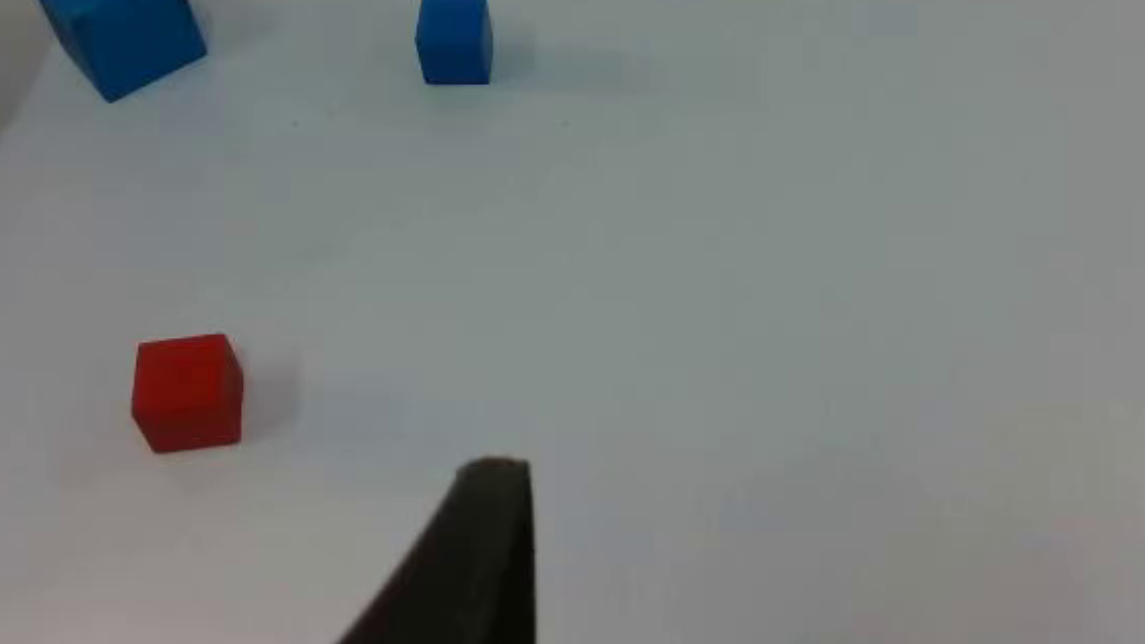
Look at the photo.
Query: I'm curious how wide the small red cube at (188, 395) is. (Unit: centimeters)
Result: 3.9 cm
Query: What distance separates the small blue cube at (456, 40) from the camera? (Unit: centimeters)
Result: 53.3 cm
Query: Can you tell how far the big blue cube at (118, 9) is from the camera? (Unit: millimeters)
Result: 527 mm
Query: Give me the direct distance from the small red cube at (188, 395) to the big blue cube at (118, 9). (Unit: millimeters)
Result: 188 mm
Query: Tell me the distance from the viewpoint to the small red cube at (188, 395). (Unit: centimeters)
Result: 42.5 cm
